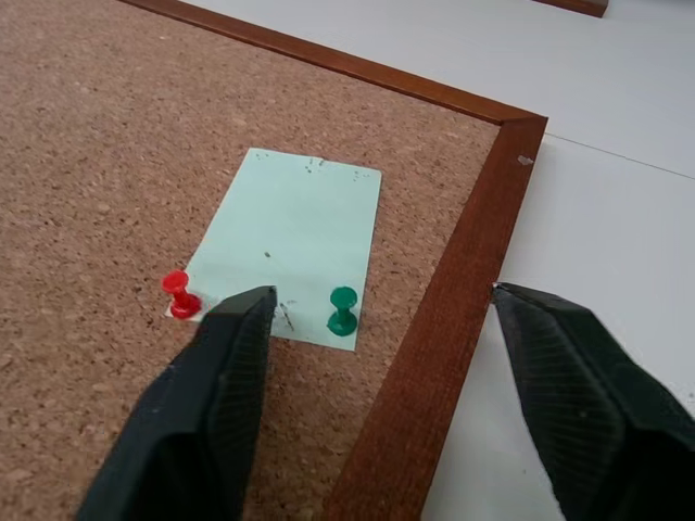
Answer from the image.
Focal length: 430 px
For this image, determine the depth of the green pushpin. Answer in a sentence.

From the lens, the green pushpin is about 11 cm away.

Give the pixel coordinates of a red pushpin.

column 179, row 294

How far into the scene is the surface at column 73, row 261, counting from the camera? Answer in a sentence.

The distance from the camera to the surface at column 73, row 261 is 12 cm.

